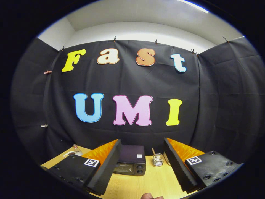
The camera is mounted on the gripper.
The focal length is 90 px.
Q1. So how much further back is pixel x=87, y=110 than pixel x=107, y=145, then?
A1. About 70.4 cm

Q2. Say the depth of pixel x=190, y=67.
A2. About 91.1 cm

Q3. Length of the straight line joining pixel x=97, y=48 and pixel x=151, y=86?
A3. About 85.0 cm

